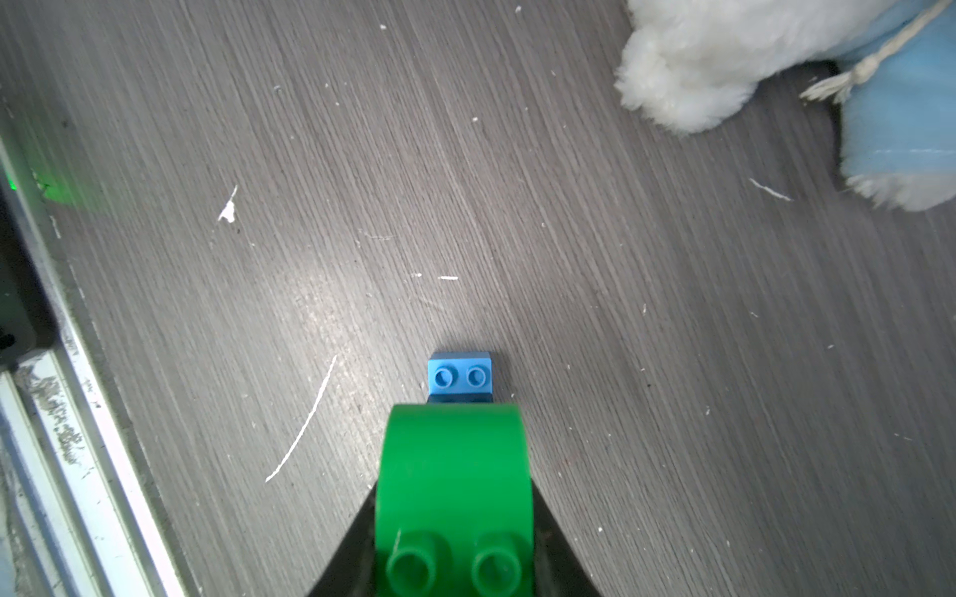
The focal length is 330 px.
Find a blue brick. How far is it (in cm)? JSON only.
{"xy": [460, 376], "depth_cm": 16.4}
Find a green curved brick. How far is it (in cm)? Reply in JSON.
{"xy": [455, 465], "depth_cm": 7.1}
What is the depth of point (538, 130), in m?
0.179
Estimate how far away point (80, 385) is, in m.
0.195
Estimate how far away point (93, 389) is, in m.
0.193
